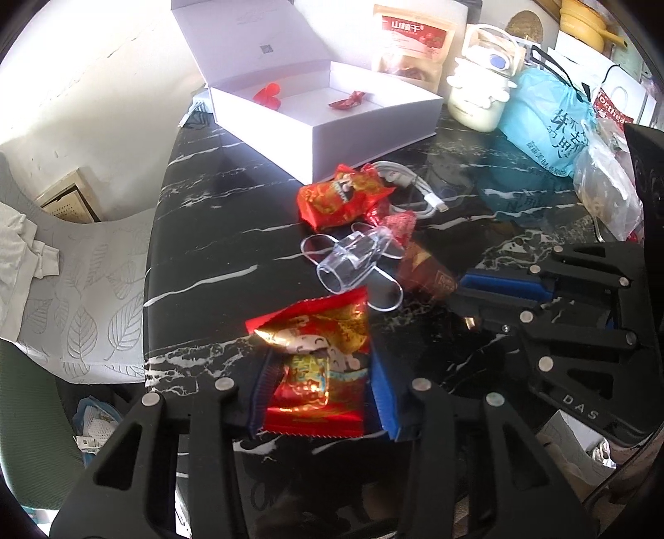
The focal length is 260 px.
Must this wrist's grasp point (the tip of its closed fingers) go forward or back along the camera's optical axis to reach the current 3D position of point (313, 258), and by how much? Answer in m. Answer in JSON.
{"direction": "forward", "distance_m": 0.045}

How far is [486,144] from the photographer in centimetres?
30.6

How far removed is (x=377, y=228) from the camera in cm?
16.8

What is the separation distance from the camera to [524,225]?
0.681 feet

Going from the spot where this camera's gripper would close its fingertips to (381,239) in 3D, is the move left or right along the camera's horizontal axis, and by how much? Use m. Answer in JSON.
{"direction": "right", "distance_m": 0.038}

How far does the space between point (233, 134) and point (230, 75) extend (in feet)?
0.335

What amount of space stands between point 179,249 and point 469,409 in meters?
0.206

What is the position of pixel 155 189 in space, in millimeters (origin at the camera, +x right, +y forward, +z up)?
(-519, 636, 237)

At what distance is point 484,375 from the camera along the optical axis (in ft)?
0.423

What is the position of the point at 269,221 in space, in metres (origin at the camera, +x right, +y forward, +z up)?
(-0.042, 0.194, 0.035)

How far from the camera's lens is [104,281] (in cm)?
46.0

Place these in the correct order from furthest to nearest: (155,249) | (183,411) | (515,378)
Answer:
(155,249)
(515,378)
(183,411)

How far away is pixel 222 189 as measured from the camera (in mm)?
216

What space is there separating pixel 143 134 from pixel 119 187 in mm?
205

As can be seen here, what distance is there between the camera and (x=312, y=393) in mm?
91

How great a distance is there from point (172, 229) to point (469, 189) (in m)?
0.292

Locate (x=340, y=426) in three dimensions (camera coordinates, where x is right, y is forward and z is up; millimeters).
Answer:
(7, 91, -67)

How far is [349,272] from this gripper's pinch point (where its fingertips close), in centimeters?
3.8

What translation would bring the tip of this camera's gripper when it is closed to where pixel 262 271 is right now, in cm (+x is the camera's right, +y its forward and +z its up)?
(-4.1, 3.8, 3.1)

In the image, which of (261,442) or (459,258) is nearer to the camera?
(261,442)

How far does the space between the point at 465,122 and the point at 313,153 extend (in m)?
0.314

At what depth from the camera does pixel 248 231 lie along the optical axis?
0.614ft

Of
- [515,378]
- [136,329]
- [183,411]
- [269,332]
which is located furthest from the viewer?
[136,329]

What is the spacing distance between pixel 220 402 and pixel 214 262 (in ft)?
0.402

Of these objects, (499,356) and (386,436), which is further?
(499,356)

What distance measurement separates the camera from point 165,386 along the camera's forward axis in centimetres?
12.1

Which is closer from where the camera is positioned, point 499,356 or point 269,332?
point 269,332
